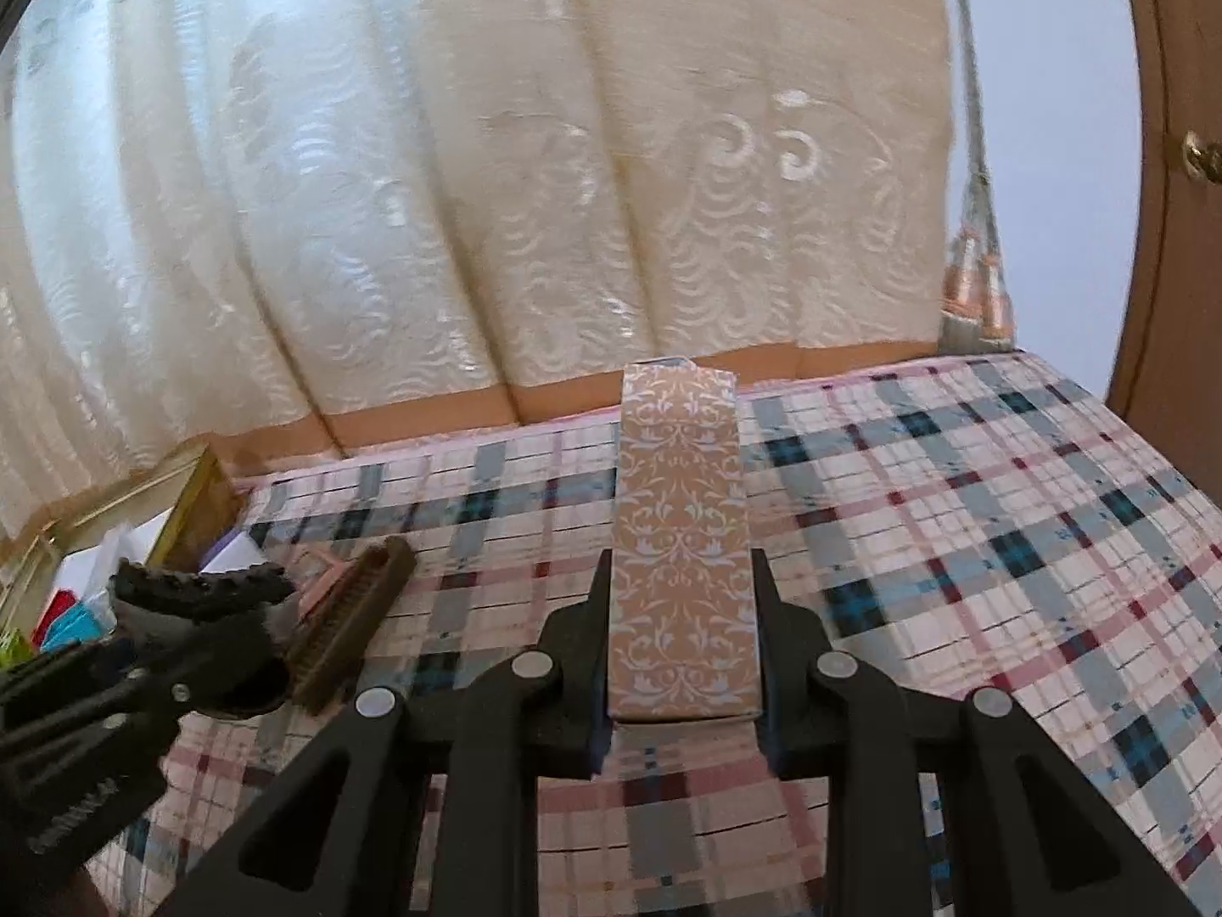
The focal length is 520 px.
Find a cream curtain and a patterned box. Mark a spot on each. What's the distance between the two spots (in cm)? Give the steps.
Cream curtain: pixel (503, 143), depth ~ 23.7 cm
Patterned box: pixel (681, 526), depth ~ 9.2 cm
Difference across the image ~ 19.4 cm
Depth difference = 23.7 - 9.2 = 14.5 cm
Total distance = sqrt(difference across the image**2 + depth difference**2) = sqrt(19.4**2 + 14.5**2) = 24.2 cm
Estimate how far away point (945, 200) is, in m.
0.279
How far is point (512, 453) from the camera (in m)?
0.300
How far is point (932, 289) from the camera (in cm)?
31.8
